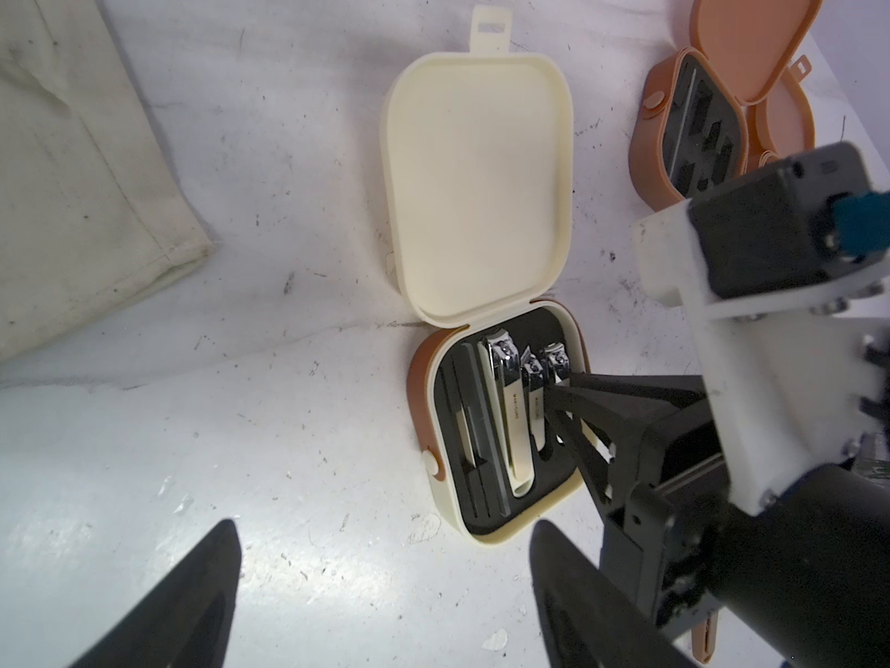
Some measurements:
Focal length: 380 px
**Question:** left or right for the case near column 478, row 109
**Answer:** Right.

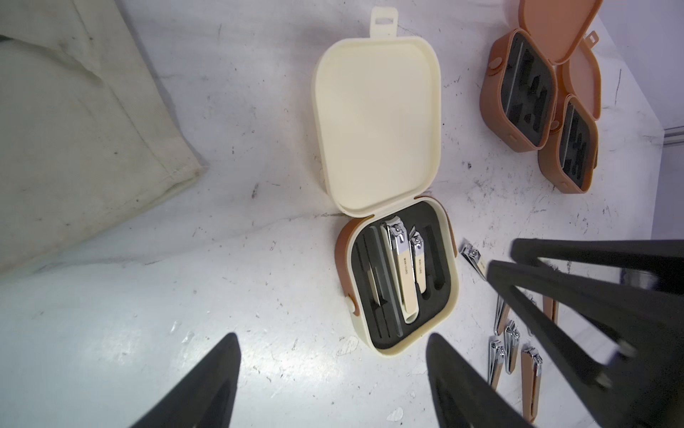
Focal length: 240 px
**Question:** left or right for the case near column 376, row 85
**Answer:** Right.

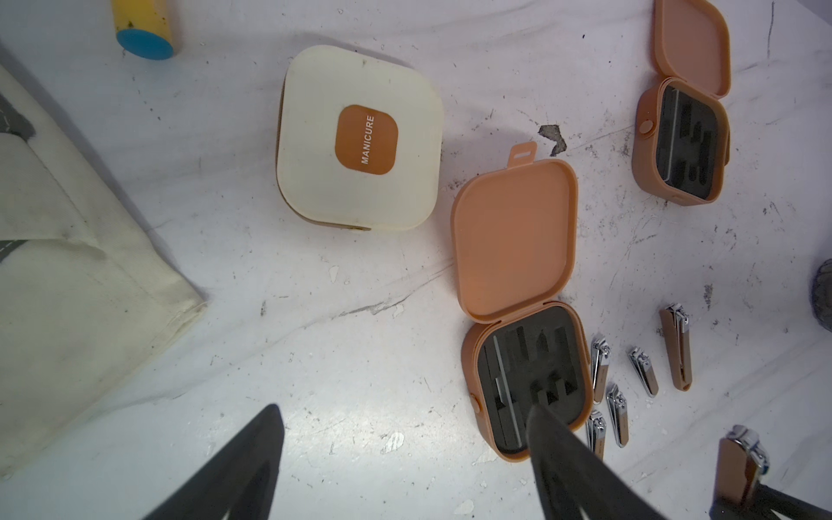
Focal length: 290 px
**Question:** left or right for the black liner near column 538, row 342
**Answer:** Right.

